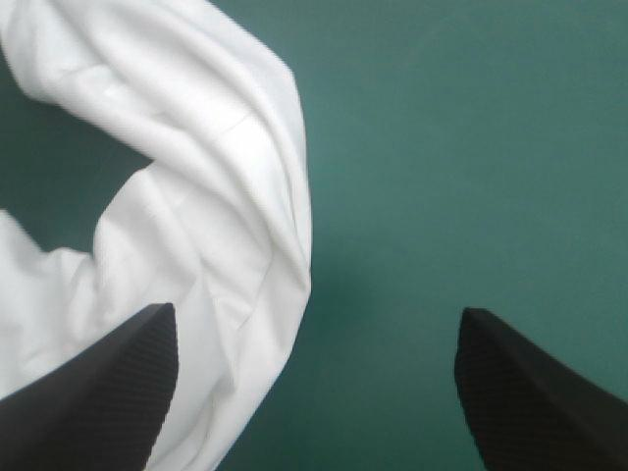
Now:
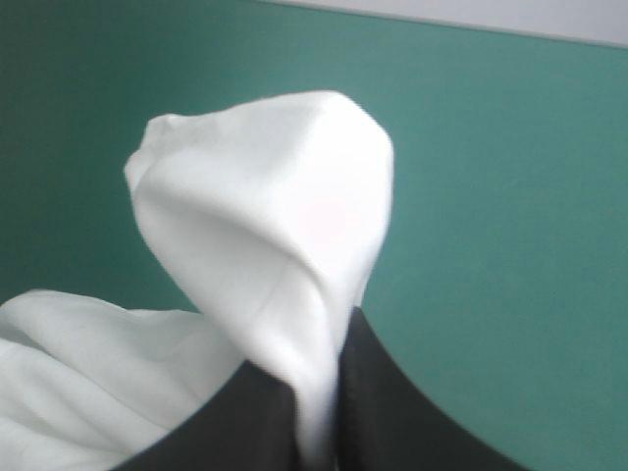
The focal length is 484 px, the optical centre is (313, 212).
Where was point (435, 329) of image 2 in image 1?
[495, 112]
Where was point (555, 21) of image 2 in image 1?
out of view
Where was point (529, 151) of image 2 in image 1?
out of view
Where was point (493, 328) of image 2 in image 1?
[583, 111]
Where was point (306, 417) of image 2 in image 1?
moved
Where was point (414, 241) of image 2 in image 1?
out of view
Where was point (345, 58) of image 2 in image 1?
out of view
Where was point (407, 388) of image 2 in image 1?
on the gripper
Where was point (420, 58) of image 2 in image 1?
out of view
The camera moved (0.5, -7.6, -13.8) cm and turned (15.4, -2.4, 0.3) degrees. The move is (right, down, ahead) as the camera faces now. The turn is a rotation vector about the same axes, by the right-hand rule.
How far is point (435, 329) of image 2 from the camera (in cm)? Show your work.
Same point in image 1: (495, 112)
Lens distortion: small
With the camera's turn undone = (495, 112) rotated by (-15.4, 2.4, -0.3) degrees = (515, 242)
Shift in y = 242 − 329 = -87 px
Pixels from centre = 242 − 212 = 30 px
Depth = (focal length × move down − pixels from centre × move ahead) ÷ shift = (484 × (-7.6) − 30 × (-13.8)) ÷ (-87) = (-3678.4 − (-414)) ÷ (-87) = -3264.4 ÷ (-87) = 37.5 cm
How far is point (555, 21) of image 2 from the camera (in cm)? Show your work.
Same point in image 1: out of view, so can't triangulate
Depth ≈ 45.1 cm
